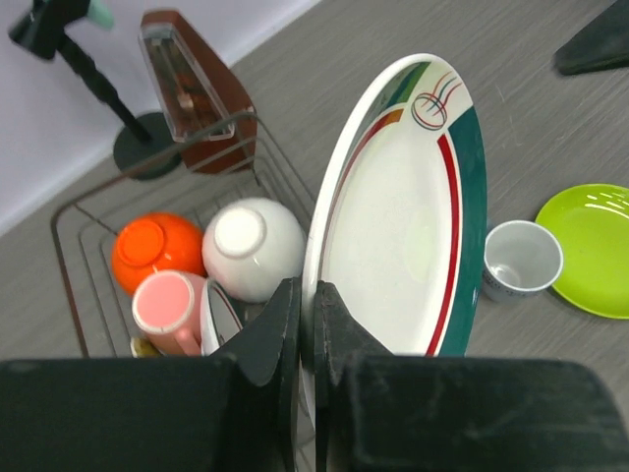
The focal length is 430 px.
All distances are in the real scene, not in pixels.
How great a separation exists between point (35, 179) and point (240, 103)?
0.314 metres

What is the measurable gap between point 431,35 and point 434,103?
0.468 m

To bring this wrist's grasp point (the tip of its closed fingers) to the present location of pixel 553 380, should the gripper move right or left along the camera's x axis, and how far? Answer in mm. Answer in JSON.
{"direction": "right", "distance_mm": 23}

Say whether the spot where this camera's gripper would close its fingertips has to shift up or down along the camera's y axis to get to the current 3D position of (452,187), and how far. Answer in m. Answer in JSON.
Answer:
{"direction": "up", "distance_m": 0.047}

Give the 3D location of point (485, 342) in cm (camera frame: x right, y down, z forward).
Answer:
(17.8, 11.2, 44.3)

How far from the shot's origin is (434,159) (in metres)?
0.234

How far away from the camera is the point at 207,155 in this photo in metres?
0.542

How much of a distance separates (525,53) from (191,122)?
17.81 inches

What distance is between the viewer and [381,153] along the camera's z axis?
19.8cm

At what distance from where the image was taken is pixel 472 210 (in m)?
0.263

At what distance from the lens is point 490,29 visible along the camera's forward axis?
1.962 ft

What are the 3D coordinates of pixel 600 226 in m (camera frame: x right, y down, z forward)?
(0.316, -0.010, 0.466)

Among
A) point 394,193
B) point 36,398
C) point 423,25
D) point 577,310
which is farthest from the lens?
point 423,25

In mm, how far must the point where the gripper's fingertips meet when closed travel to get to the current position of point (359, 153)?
62

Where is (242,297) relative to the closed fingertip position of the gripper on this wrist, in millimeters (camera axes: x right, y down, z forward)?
(-73, 47, 302)

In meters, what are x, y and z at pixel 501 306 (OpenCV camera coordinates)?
(0.201, 0.075, 0.455)

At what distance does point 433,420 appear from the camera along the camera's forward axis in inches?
1.22

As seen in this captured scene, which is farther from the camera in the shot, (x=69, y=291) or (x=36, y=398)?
(x=69, y=291)

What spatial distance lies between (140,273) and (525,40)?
22.92 inches

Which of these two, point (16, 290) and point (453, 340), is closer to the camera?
point (453, 340)

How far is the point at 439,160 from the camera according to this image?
237 mm

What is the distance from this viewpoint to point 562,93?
0.542m

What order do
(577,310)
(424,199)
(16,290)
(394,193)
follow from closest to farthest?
1. (394,193)
2. (424,199)
3. (577,310)
4. (16,290)

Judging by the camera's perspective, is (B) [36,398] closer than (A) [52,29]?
Yes

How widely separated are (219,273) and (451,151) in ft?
0.910

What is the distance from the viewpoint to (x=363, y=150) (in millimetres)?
180

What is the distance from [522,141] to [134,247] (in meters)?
0.474
